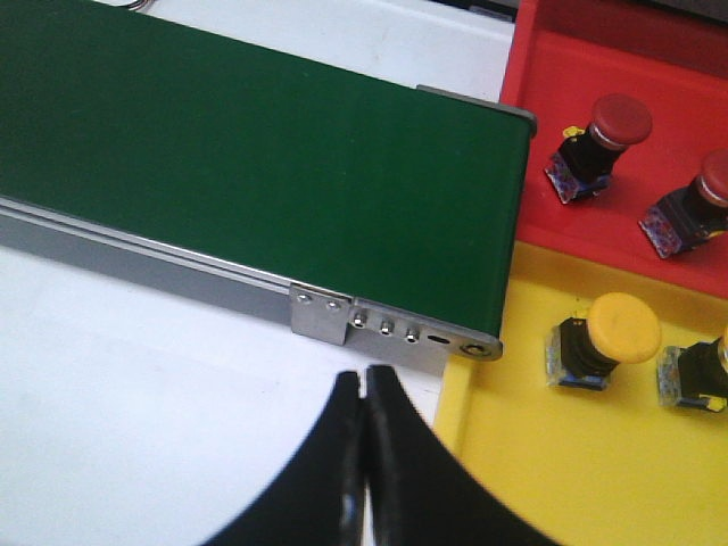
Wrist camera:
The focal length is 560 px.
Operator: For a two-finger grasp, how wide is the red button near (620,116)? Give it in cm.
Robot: about 3.6 centimetres
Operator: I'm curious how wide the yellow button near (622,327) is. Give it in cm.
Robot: about 3.6 centimetres
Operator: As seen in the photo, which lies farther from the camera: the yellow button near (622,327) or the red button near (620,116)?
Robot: the red button
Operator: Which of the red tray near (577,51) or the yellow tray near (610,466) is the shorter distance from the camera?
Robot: the yellow tray
